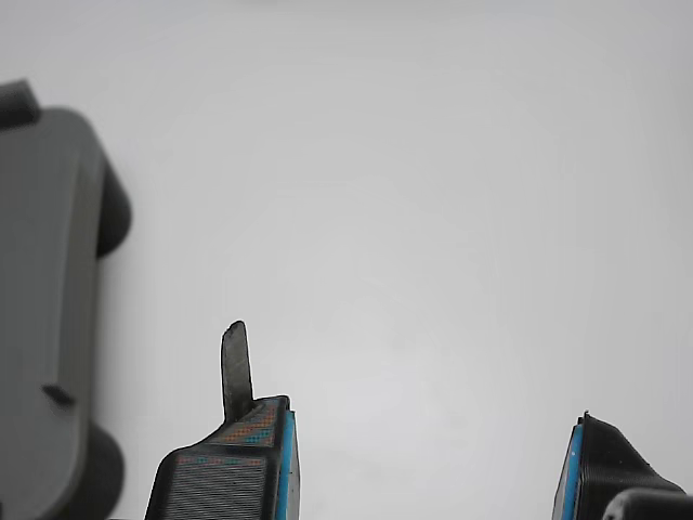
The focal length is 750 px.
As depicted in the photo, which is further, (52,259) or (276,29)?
(276,29)

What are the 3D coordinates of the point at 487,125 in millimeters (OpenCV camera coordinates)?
(60, -71, 338)

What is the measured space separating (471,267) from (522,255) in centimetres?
2.3

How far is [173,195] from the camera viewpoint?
32.6 cm

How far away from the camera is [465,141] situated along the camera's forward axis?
1.097 feet

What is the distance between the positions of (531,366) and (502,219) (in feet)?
0.219

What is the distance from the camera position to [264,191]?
1.069ft

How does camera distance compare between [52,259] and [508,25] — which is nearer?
[52,259]

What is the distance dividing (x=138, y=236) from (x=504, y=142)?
17.1 centimetres

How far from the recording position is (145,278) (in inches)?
12.19

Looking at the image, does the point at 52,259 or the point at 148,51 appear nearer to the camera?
the point at 52,259

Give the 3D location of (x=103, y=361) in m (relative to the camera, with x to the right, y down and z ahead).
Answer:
(-0.107, 0.035, 0.294)

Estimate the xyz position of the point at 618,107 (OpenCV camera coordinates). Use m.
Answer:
(0.129, -0.084, 0.342)

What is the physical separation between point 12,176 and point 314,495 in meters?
0.175

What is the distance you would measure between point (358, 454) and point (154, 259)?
121mm

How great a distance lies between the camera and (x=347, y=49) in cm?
35.9

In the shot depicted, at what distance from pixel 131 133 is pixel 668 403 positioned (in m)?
0.275

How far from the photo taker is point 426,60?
355 millimetres

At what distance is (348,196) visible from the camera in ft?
1.061

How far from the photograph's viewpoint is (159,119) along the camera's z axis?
34.5 cm

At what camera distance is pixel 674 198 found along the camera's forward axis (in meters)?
0.320
